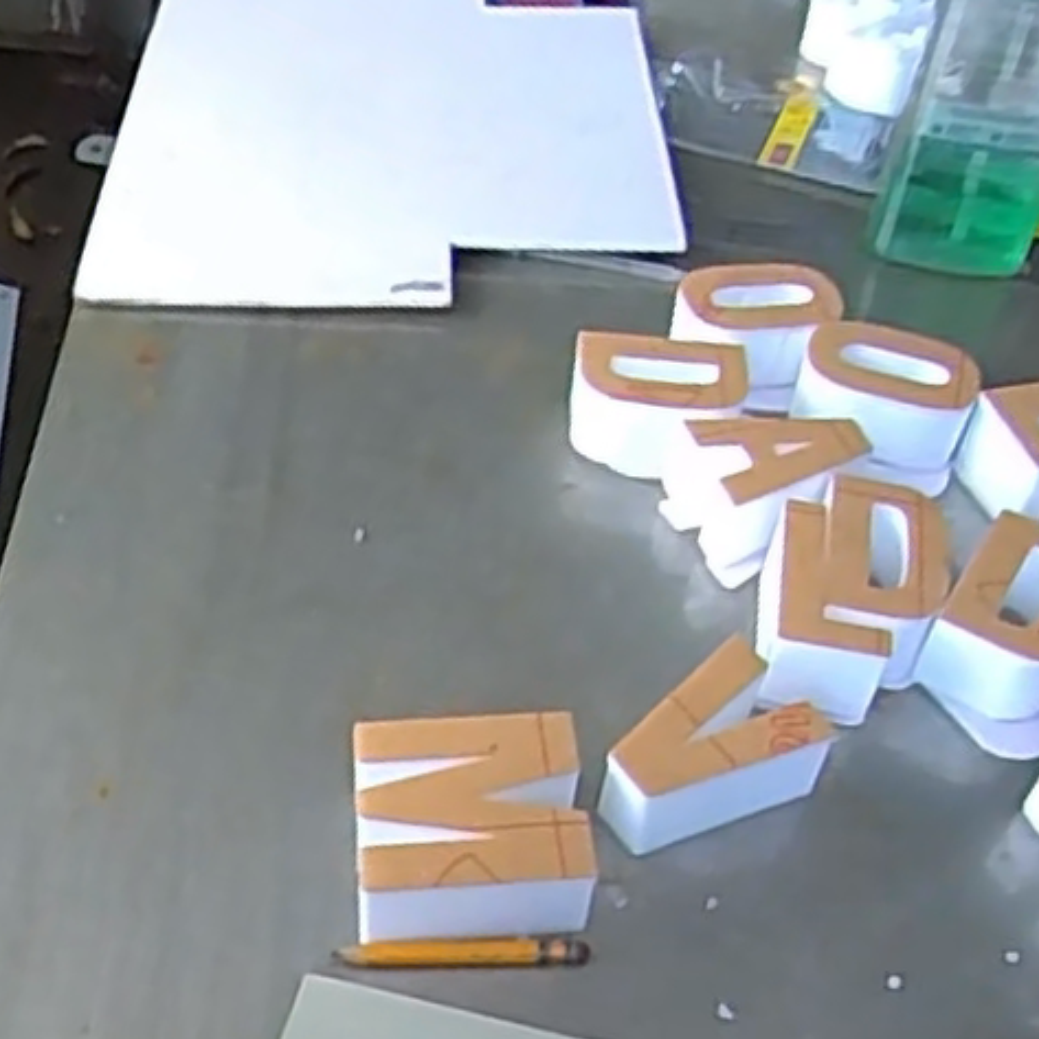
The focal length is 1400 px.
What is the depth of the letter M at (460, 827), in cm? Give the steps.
Opposite edges: (355, 831), (593, 831)
Actual span across the line of sight ≈ 8.9 cm
Span in pixels = 593 − 355 = 238 px
Depth = focal length × actual span / span in pixels = 1400 × 8.9 / 238 = 52.4 cm
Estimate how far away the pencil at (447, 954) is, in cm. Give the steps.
Opposite edges: (335, 954), (590, 951)
Actual span across the line of sight ≈ 9.3 cm
Span in pixels = √((590 − 335)² + (954 − 951)²) = 255 px
Depth = focal length × actual span / span in pixels = 1400 × 9.3 / 255 = 51.1 cm
